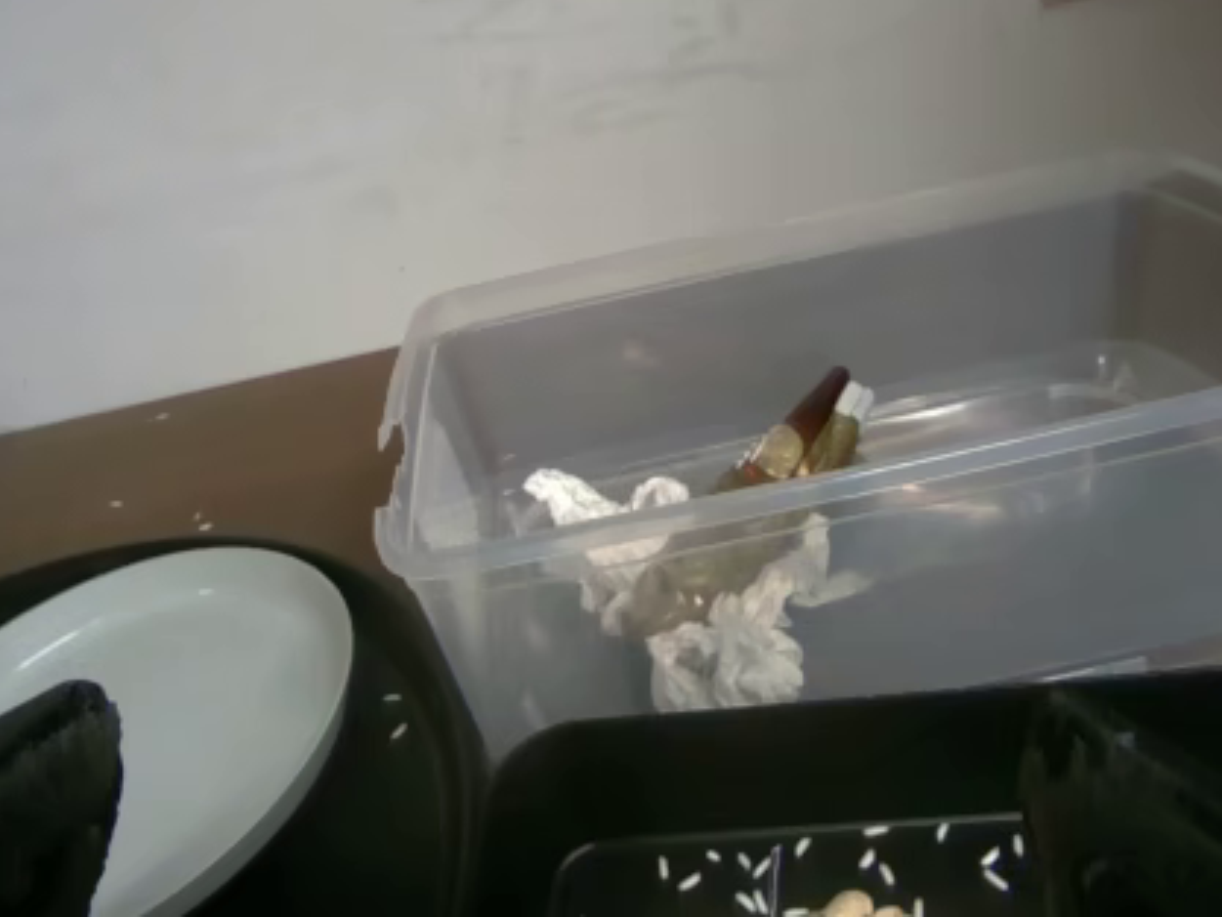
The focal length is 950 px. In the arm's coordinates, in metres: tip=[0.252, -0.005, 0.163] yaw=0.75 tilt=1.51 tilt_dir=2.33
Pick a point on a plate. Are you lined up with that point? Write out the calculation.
Plate: at (206, 634)
Spot straight below the gripper: below the picture
Offset right in the picture ≈ -0.188 m
Offset up in the picture ≈ 0.231 m
Picture right, in the arm's axes = (cos(yaw), sin(yaw)) = (cos(0.75), sin(0.75)) = (0.732, 0.682)
Picture up, in the arm's axes = (-sin(yaw), cos(yaw)) = (-0.682, 0.732)
Move = offset right × picture right + offset up × picture up = -0.188 × (0.732, 0.682) + 0.231 × (-0.682, 0.732) = (-0.295, 0.041) m
Goal = tip + move = (0.252, -0.005) + (-0.295, 0.041) = (-0.043, 0.036) m
Distance to move = √((-0.295)² + 0.041²) = 0.298 m
Lined up (within 0.02 m)? 0.298 ≥ 0.02, so no
